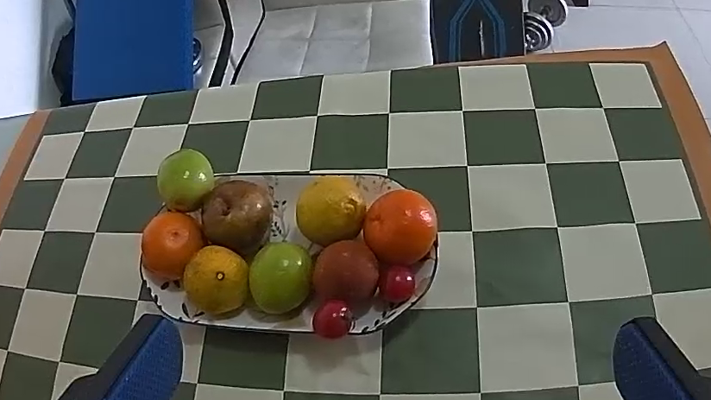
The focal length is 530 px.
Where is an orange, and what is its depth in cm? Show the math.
Location: (401, 219)
Endpoints: (400, 188), (400, 263)
Span in pixels = 263 - 188 = 75 px
True span ~ 6.2 cm
Distance = focal length * true span / span in pixels = 530 * 6.2 / 75 = 43.8 cm
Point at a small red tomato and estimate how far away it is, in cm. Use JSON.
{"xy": [335, 320], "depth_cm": 39.1}
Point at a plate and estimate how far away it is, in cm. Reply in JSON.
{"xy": [281, 187], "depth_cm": 50.8}
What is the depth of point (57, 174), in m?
0.575
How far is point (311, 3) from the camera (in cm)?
122.3
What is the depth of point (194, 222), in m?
0.458
